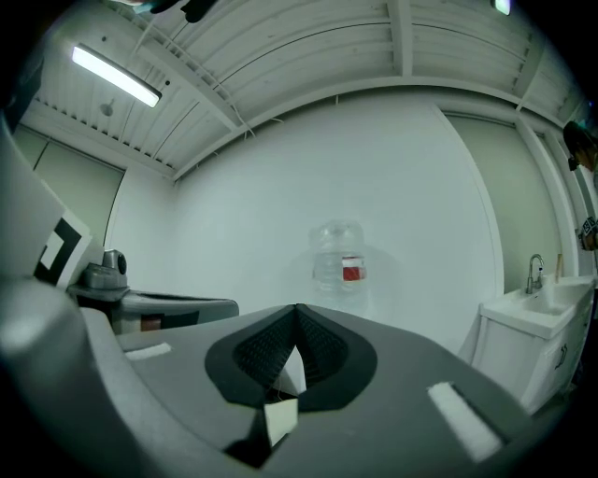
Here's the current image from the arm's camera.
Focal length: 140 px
(1) How far away from the viewer does pixel 306,207 sit?
Solution: 101.6 centimetres
(2) For pixel 353,208 and pixel 347,293, whose distance to the camera is larger?
Solution: pixel 353,208
(3) Need depth of pixel 402,163 from the camera.
Solution: 78.6 centimetres
(4) the depth at pixel 372,146?
Solution: 90.0 centimetres
